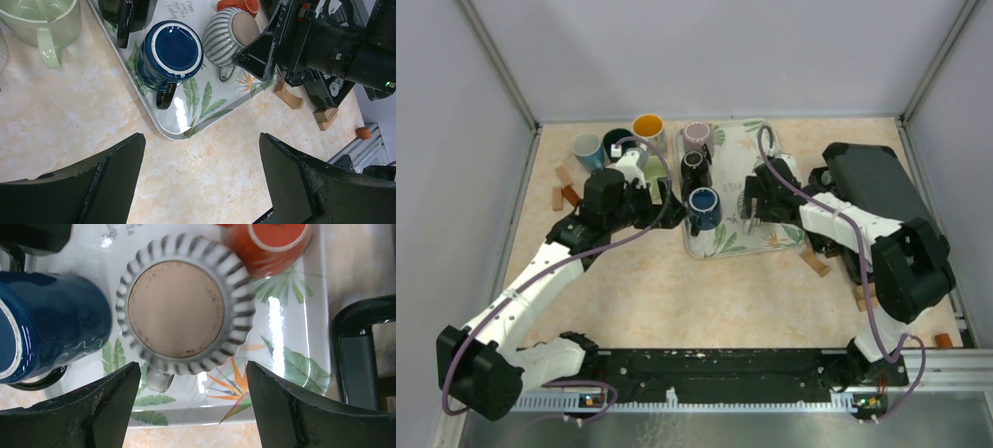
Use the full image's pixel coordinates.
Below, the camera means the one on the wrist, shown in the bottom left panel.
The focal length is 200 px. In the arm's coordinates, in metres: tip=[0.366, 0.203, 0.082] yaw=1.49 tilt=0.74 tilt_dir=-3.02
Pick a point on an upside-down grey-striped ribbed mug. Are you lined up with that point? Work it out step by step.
Upside-down grey-striped ribbed mug: pixel (176, 308)
Where the gripper would land if lowered straight down: (192, 365)
Offset right in the image ≈ -0.005 m
Offset up in the image ≈ 0.042 m
Image right, in the arm's axes = (cos(yaw), sin(yaw)) = (cos(1.49), sin(1.49)) = (0.081, 0.997)
Image up, in the arm's axes = (-sin(yaw), cos(yaw)) = (-0.997, 0.081)
Move = offset right * image right + offset up * image up = -0.005 * (0.081, 0.997) + 0.042 * (-0.997, 0.081) = (-0.042, -0.002) m
Target = tip + move = (0.366, 0.203) + (-0.042, -0.002) = (0.324, 0.201) m
Length of the move = sqrt((-0.042)^2 + (-0.002)^2) = 0.042 m
Lined up (within 0.02 m)? 0.042 >= 0.02, so no
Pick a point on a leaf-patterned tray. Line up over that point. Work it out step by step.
Leaf-patterned tray: pixel (289, 331)
Where the gripper would land if lowered straight down: (192, 365)
Offset right in the image ≈ 0.081 m
Offset up in the image ≈ 0.021 m
Image right, in the arm's axes = (cos(yaw), sin(yaw)) = (cos(1.49), sin(1.49)) = (0.081, 0.997)
Image up, in the arm's axes = (-sin(yaw), cos(yaw)) = (-0.997, 0.081)
Move = offset right * image right + offset up * image up = 0.081 * (0.081, 0.997) + 0.021 * (-0.997, 0.081) = (-0.014, 0.082) m
Target = tip + move = (0.366, 0.203) + (-0.014, 0.082) = (0.352, 0.285) m
Length of the move = sqrt((-0.014)^2 + 0.082^2) = 0.083 m
Lined up to begin with (within 0.02 m)? 0.083 >= 0.02, so no
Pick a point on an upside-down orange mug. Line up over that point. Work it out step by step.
Upside-down orange mug: pixel (275, 242)
Where the gripper would land if lowered straight down: (192, 365)
Offset right in the image ≈ 0.053 m
Offset up in the image ≈ 0.084 m
Image right, in the arm's axes = (cos(yaw), sin(yaw)) = (cos(1.49), sin(1.49)) = (0.081, 0.997)
Image up, in the arm's axes = (-sin(yaw), cos(yaw)) = (-0.997, 0.081)
Move = offset right * image right + offset up * image up = 0.053 * (0.081, 0.997) + 0.084 * (-0.997, 0.081) = (-0.079, 0.060) m
Target = tip + move = (0.366, 0.203) + (-0.079, 0.060) = (0.287, 0.263) m
Length of the move = sqrt((-0.079)^2 + 0.060^2) = 0.099 m
Lined up to begin with (within 0.02 m)? 0.099 >= 0.02, so no
